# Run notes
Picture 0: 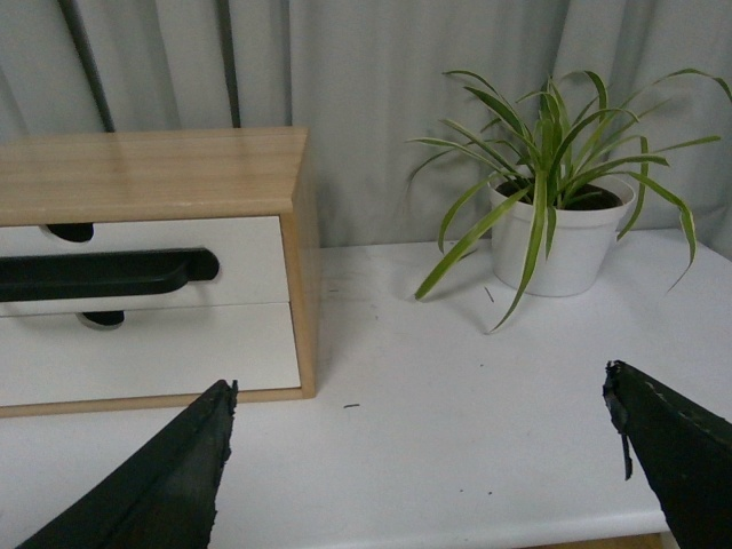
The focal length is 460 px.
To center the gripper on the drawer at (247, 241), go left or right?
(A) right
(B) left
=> (B)
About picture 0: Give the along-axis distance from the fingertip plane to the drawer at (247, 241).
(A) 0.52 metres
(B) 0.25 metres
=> (B)
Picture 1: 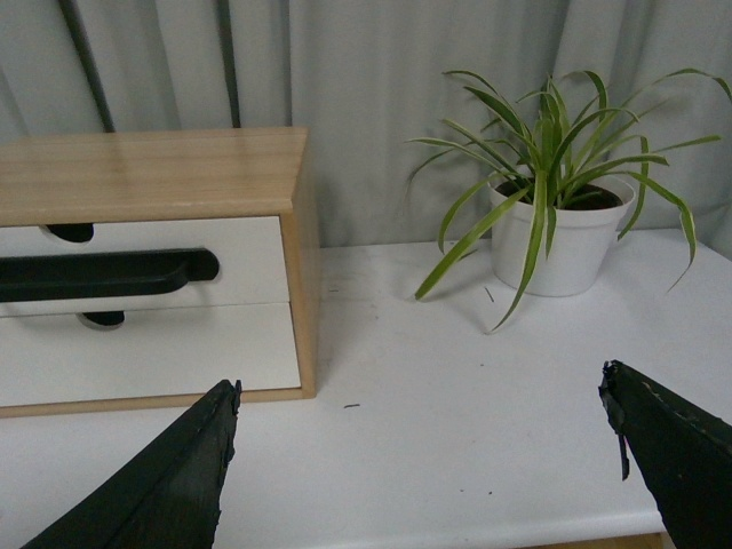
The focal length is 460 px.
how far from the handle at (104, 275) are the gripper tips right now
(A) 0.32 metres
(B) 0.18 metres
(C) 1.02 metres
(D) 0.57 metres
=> (A)
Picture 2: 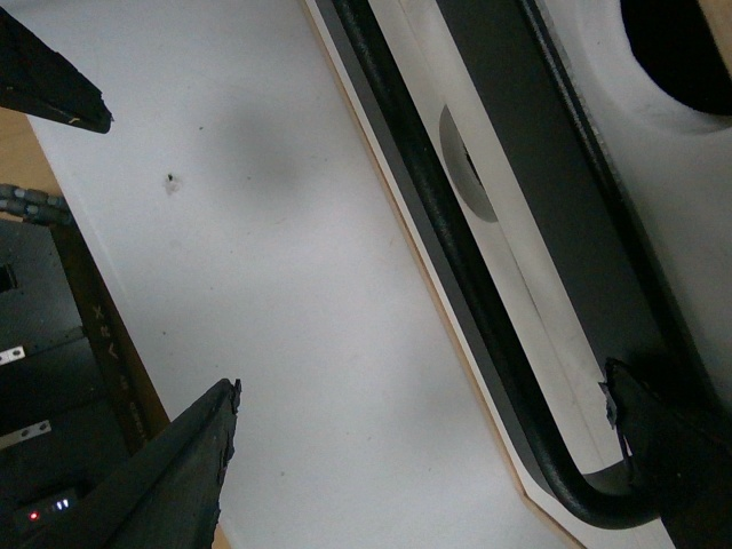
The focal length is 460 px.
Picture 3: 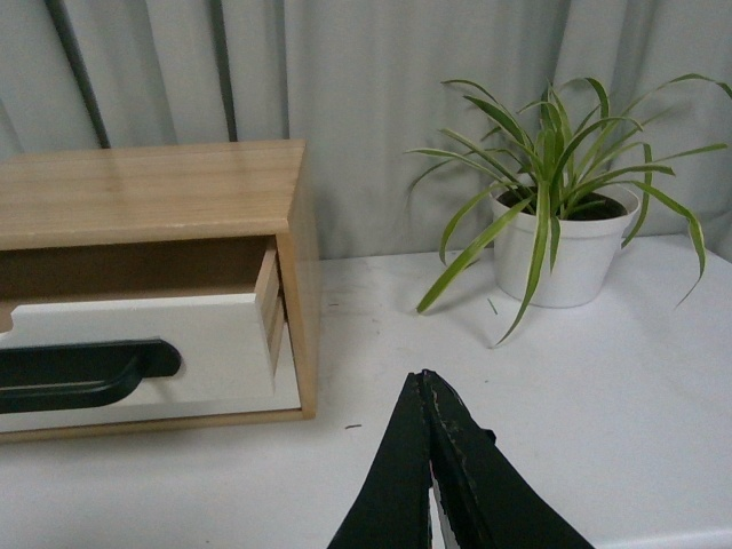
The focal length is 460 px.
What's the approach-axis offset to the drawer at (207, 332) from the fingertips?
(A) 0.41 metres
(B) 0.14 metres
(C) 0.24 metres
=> (B)
